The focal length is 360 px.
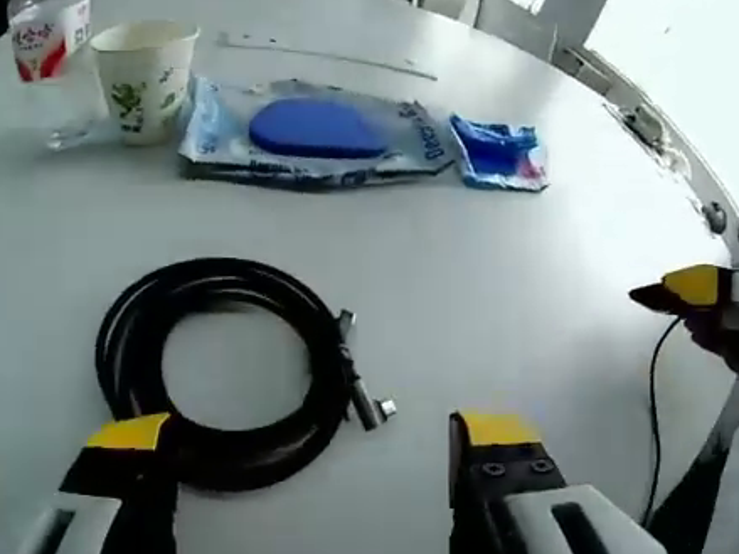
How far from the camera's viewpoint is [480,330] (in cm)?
21.1

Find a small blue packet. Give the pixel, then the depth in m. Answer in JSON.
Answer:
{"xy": [497, 152], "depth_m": 0.328}

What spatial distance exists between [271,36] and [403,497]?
49.7 centimetres

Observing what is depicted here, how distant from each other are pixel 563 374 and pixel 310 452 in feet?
0.588

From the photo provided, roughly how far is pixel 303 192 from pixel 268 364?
11.8 centimetres

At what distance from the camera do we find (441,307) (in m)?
0.211

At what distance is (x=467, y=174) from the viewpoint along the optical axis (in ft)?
0.955

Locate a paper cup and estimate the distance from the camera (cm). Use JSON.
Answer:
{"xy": [143, 78], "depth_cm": 15.9}

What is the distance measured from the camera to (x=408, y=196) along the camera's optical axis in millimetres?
259

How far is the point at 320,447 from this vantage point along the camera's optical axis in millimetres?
135

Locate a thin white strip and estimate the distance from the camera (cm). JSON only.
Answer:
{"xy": [329, 53], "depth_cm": 38.3}

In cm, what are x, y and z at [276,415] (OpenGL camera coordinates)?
(-3.9, -6.2, -14.6)

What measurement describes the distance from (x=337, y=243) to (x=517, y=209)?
18.7cm

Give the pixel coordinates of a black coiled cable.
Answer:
(219, 376)

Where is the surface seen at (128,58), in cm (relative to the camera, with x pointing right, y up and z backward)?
(-13.5, 12.9, -14.2)

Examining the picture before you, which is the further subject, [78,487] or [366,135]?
[366,135]

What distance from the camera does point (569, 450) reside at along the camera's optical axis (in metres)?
0.184

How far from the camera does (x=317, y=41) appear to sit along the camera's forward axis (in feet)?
1.309

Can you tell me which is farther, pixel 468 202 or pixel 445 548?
pixel 468 202

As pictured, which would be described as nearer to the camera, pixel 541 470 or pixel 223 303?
pixel 541 470

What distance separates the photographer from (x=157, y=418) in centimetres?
9.2

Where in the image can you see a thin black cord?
(653, 406)

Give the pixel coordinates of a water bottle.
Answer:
[51,31]
